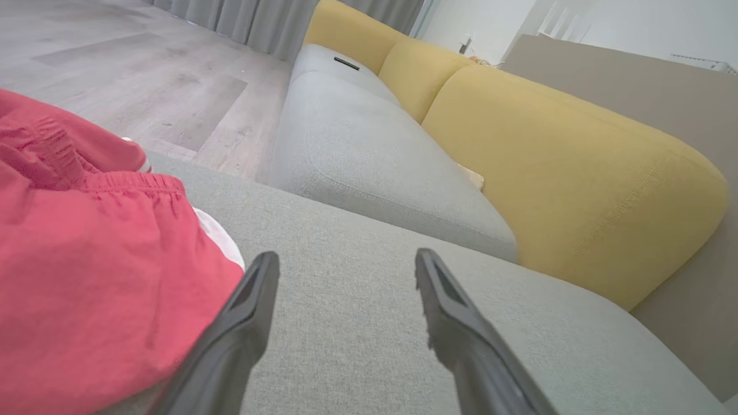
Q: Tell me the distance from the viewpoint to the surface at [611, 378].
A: Roughly 39.0 centimeters
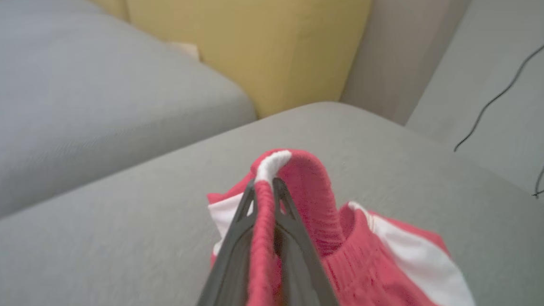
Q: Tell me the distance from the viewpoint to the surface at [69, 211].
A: Roughly 21.8 centimeters
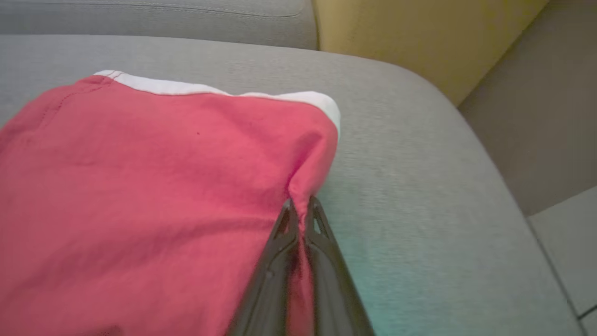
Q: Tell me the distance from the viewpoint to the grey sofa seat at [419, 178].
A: Roughly 19.7 centimeters
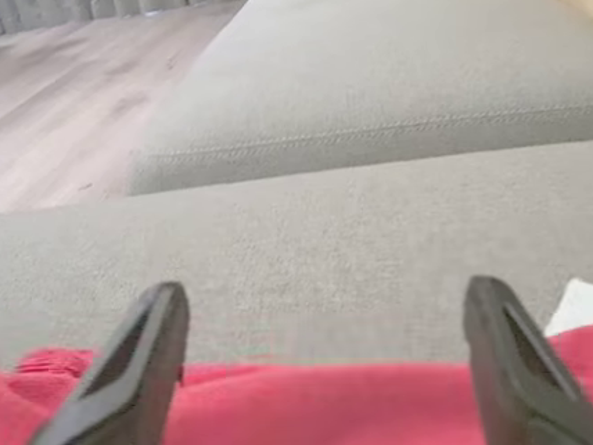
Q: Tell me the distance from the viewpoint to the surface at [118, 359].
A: Roughly 9.3 centimeters
